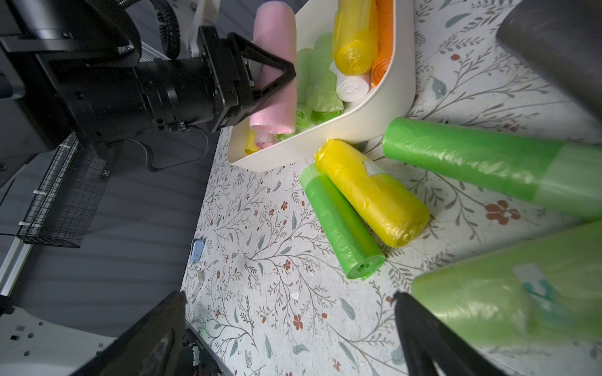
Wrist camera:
Would the yellow roll at <392, 210> be cut away before the middle if you cropped the photo bit by bit from its left side? no
Which side edge of the frame is the yellow roll at <392, 210> farthest from: left or right? left
